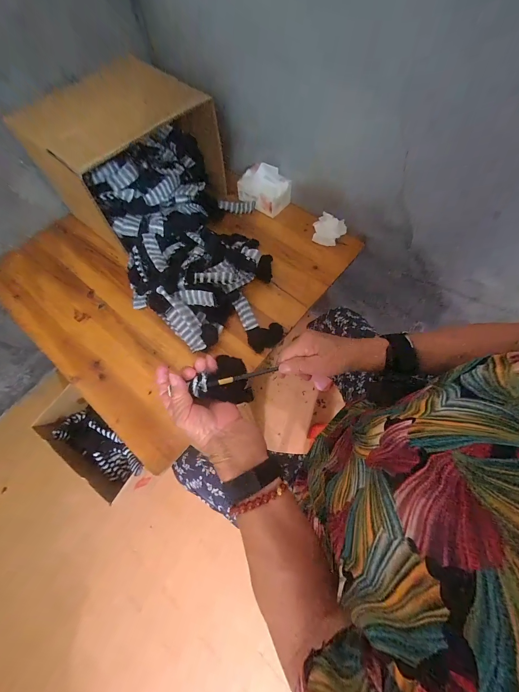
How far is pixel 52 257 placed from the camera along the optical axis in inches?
28.24

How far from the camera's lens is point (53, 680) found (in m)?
0.718

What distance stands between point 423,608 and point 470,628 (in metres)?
0.029

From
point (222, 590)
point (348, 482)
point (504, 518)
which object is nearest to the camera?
point (504, 518)

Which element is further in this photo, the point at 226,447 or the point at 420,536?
the point at 226,447

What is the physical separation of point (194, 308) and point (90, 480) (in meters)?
0.575

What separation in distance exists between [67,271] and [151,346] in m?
0.332

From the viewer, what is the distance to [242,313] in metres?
0.634

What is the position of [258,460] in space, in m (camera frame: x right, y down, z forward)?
(-0.001, 0.127, 0.296)

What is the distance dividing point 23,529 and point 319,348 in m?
1.138

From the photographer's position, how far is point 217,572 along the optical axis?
33.27 inches

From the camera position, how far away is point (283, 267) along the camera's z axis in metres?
0.692

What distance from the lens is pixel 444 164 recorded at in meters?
0.442

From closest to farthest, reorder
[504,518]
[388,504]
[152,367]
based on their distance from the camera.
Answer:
[504,518], [388,504], [152,367]

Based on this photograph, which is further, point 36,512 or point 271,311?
point 36,512

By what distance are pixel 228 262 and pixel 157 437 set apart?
0.403m

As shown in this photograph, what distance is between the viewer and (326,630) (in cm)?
22.6

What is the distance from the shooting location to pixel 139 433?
529 millimetres

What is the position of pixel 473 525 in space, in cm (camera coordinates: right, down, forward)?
(12.4, 10.4, 15.5)

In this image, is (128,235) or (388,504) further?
(128,235)

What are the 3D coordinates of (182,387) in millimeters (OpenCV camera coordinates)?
(-92, 50, 321)

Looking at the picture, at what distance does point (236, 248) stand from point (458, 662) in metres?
0.691

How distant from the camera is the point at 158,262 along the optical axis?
62.3 cm
